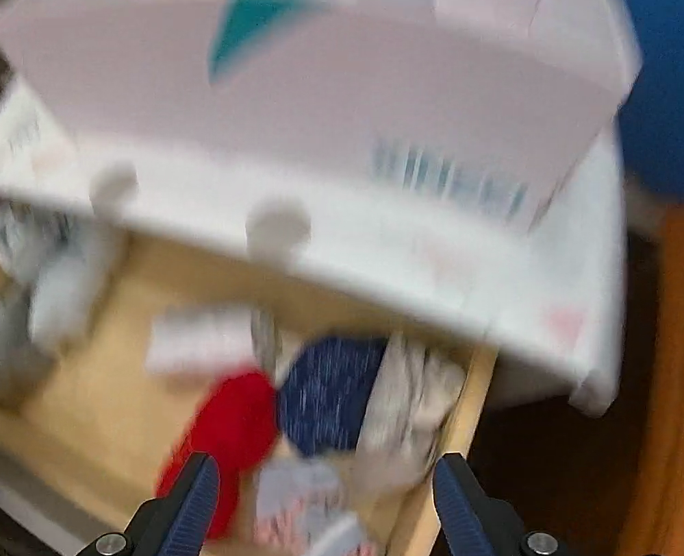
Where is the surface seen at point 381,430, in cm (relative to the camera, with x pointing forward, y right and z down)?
(24.2, 2.4, 9.1)

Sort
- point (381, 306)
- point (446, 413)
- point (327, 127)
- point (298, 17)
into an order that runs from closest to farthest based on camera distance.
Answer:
1. point (298, 17)
2. point (327, 127)
3. point (446, 413)
4. point (381, 306)

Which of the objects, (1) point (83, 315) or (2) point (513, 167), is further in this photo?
(1) point (83, 315)

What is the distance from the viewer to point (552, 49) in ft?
0.320

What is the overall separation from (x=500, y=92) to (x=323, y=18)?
0.190 ft

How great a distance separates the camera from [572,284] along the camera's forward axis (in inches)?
7.35

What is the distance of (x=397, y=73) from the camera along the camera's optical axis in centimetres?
12.7

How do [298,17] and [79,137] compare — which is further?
[79,137]

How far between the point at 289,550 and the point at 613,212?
30.1cm

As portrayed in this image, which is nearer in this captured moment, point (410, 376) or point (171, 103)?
point (171, 103)

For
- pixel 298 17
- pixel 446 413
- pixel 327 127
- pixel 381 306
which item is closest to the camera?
pixel 298 17

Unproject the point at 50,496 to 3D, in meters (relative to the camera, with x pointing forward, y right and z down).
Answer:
(0.221, -0.211, 0.147)

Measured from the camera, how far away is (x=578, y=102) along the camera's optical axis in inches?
4.27

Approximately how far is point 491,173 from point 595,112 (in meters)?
0.054

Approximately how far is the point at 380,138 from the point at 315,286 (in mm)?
187

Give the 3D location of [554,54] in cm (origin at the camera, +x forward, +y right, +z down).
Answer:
(9.8, 6.0, -6.6)

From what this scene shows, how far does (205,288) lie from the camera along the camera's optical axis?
33.2cm

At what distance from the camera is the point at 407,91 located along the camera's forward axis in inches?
5.23

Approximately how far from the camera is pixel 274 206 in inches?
7.77

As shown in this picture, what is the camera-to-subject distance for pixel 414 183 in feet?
0.590

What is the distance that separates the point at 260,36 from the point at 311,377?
21.1cm

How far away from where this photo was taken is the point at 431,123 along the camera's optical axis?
14.4cm

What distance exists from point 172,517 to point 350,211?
15.1 centimetres
